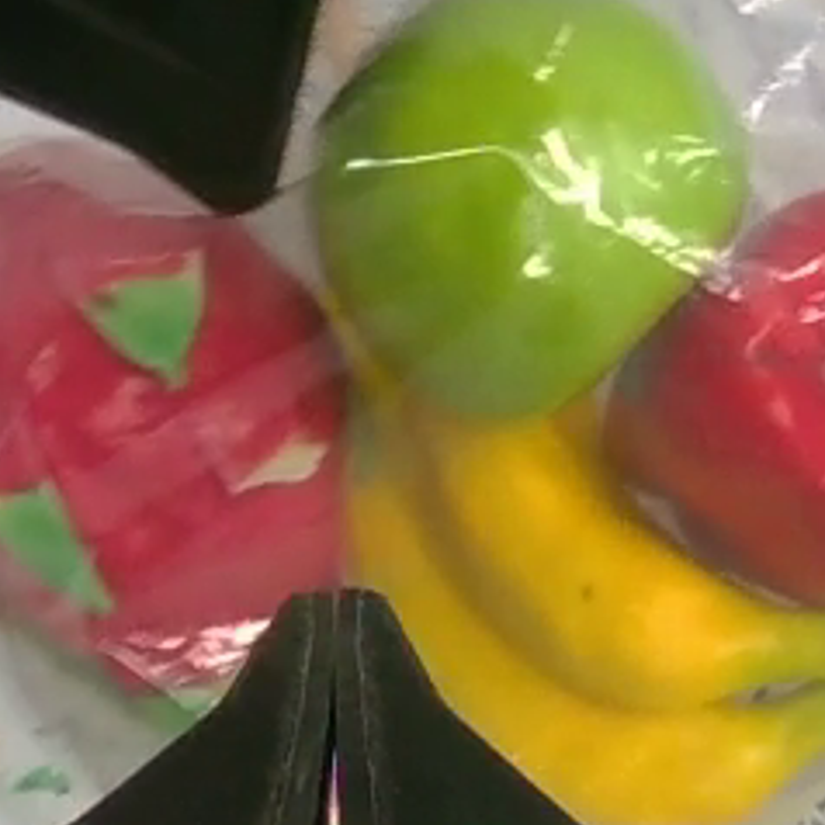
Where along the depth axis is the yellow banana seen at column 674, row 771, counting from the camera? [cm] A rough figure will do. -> 29 cm
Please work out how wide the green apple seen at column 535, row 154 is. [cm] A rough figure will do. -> 8 cm
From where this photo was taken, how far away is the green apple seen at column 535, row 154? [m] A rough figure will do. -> 0.22 m
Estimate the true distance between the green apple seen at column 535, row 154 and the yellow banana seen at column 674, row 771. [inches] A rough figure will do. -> 5 in
